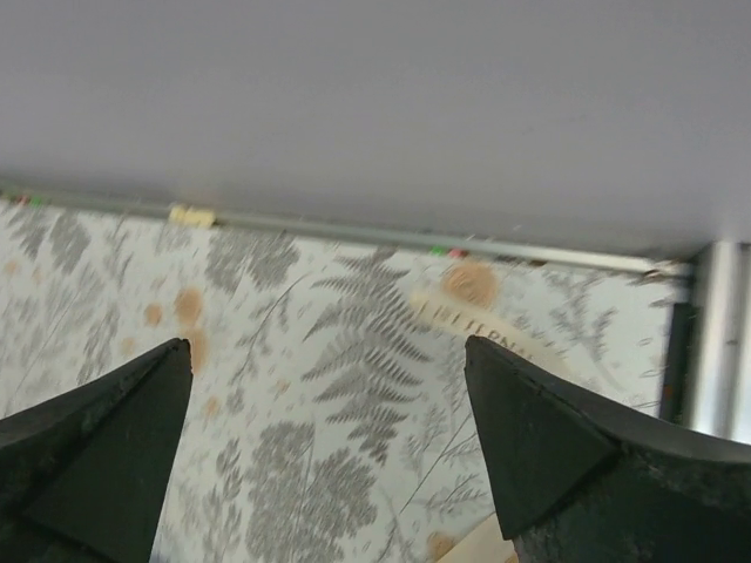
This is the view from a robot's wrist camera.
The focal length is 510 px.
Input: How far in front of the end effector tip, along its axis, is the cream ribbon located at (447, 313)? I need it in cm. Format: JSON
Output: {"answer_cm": 13.4}
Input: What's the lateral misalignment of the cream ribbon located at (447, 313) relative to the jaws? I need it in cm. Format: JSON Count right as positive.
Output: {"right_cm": 8.4}
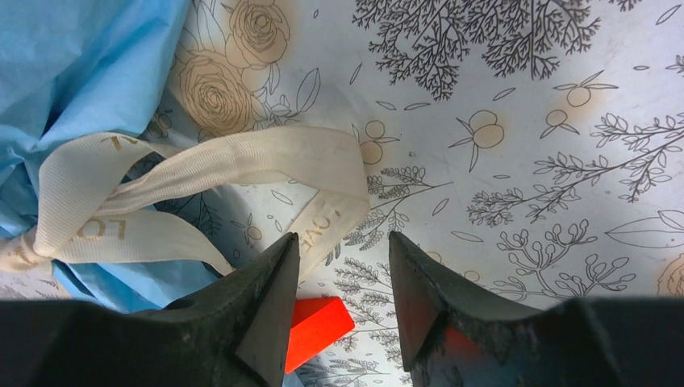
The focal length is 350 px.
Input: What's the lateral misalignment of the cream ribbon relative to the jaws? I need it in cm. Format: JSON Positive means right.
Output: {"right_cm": -10.2}
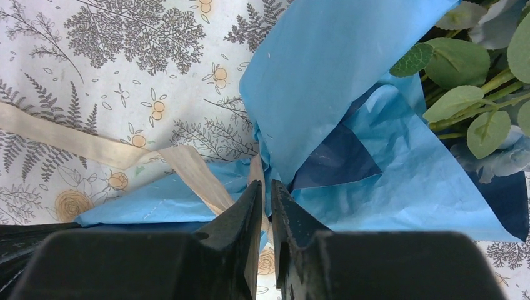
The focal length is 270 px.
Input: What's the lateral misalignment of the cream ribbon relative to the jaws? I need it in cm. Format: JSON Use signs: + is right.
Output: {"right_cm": -13.2}
